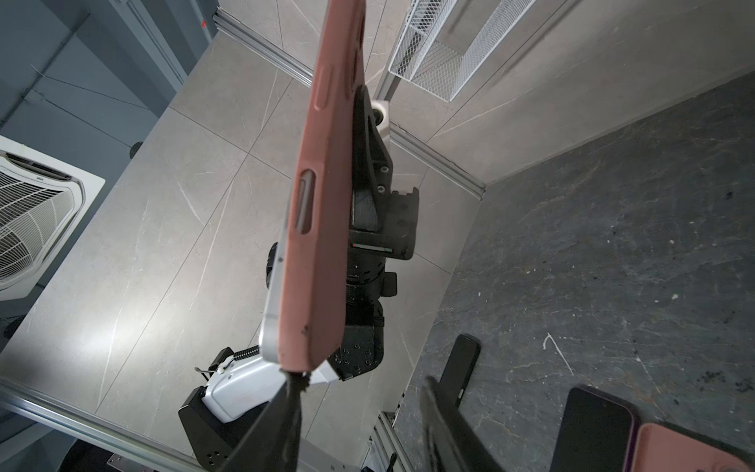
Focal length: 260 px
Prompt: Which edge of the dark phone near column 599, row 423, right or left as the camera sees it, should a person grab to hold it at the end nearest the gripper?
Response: left

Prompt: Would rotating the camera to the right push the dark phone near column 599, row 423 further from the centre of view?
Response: no

